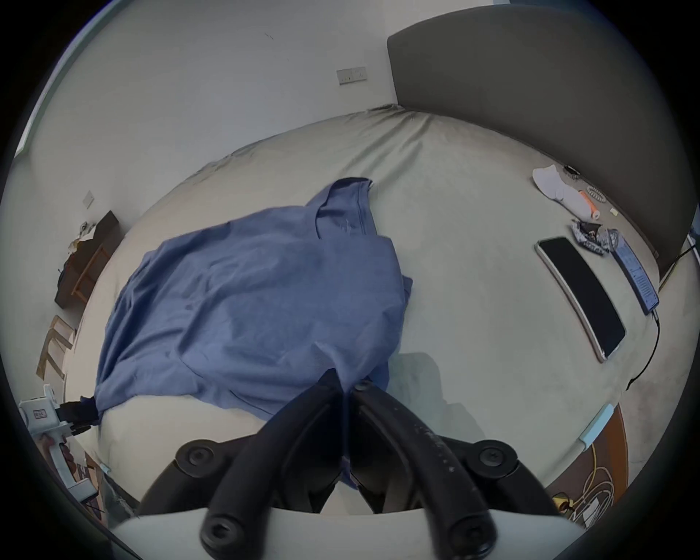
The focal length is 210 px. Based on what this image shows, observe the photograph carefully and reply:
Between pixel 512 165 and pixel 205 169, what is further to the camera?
pixel 205 169

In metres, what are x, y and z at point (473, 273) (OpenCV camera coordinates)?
(0.119, -0.007, 0.178)

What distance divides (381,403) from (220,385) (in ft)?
0.480

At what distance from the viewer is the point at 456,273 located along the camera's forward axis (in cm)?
18.3

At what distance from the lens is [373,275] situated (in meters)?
0.174

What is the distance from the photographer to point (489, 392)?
114 millimetres

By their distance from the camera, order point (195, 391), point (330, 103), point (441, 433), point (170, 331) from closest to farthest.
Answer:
point (441, 433) < point (195, 391) < point (170, 331) < point (330, 103)

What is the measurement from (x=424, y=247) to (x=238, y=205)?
38.7 centimetres

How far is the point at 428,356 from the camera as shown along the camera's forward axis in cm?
14.3

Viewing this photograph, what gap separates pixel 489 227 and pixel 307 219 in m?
0.226

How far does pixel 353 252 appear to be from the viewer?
19.5 centimetres

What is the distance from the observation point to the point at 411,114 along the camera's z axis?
2.382ft

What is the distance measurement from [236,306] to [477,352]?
218mm

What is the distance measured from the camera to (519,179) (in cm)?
26.7

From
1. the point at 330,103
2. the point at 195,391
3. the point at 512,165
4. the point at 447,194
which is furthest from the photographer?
the point at 330,103

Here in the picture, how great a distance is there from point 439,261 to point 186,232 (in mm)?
536

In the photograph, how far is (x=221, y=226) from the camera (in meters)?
0.277

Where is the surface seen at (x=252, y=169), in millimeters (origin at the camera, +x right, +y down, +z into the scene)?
(-319, -362, 563)

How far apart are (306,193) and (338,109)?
3.548 ft

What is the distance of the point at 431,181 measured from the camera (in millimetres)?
294

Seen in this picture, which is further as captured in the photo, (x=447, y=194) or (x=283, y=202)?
(x=283, y=202)

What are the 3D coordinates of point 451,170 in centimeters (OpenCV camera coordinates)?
(18.3, -20.0, 31.2)
